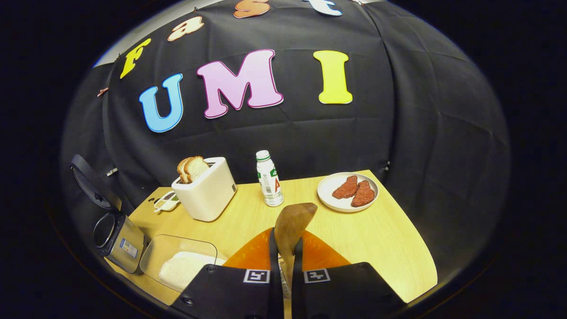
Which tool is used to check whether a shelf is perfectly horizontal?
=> A spirit level
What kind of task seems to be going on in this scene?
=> Preparing or serving breakfast
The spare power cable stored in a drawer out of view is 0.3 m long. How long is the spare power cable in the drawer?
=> The spare power cable is 0.3 m long.
How far is the pale wood-grain table seen at 383,243 located from the surface at 400,245 in cm?
=> Approx. 4.8 centimeters
What is the depth value of the surface at 400,245 in cm?
=> Approx. 21.3 centimeters
Which one is farther, camera-wise: the wooden spoon seen at 291,224 or the pale wood-grain table seen at 383,243?
=> The pale wood-grain table
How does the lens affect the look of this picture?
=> It is a wide fisheye view, with curved edges and black corners around the scene.
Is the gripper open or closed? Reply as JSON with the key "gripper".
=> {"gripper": "closed"}
